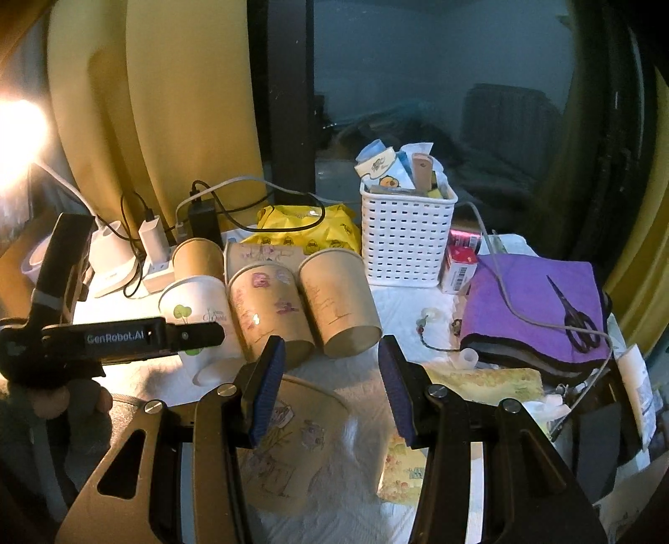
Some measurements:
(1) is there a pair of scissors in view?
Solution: Yes, there's a pair of scissors on the right.
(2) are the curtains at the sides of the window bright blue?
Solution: No, the curtains are yellow.
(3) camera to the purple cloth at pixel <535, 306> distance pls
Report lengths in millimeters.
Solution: Close to 217 millimeters.
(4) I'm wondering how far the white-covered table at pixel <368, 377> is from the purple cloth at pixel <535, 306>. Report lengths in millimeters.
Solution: I'd say 200 millimeters.
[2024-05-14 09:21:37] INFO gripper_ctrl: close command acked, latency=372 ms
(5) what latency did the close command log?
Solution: 372 ms
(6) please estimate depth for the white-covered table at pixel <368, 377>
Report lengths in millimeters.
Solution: It's about 226 millimeters away.
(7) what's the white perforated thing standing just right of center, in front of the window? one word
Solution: Basket
